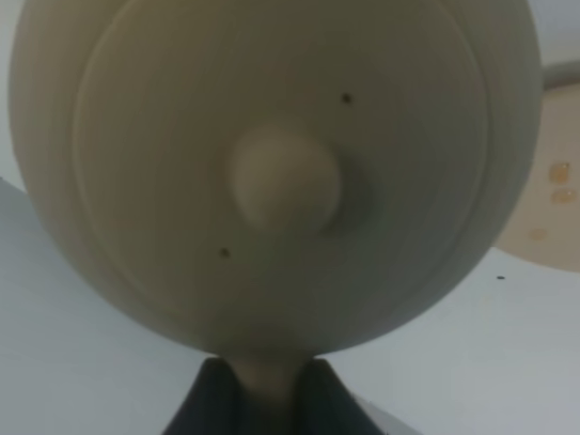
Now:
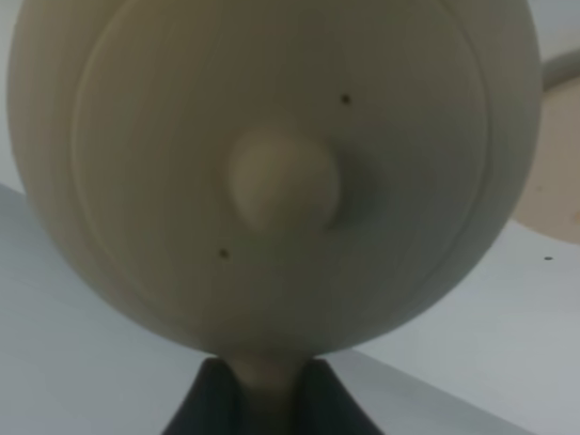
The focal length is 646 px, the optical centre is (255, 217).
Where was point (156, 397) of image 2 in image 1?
[101, 391]
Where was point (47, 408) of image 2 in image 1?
out of view
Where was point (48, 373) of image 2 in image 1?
out of view
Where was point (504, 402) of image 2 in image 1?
[444, 429]
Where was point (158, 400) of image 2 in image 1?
[103, 395]
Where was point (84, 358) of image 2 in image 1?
[32, 344]
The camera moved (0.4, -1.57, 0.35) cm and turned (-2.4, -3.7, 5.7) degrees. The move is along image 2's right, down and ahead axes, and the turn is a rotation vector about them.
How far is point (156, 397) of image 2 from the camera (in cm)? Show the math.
Match in image 1: (101, 391)
Lens distortion: small
Corrected for the turn = (101, 391) rotated by (2.4, 3.7, -5.7) degrees = (162, 372)
Parallax in y = 372 - 397 = -25 px
Pixels from centre = 372 - 217 = 155 px
Depth = (focal length × move down - pixels from centre × move ahead) / parallax = (646 × (-1.57) - 155 × 0.35) / (-25) = (-1014.22 - 54.25) / (-25) = -1068.47 / (-25) = 42.7 cm
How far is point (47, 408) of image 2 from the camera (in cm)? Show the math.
Match in image 1: out of view, so can't triangulate
Estimated depth ≈ 40.7 cm
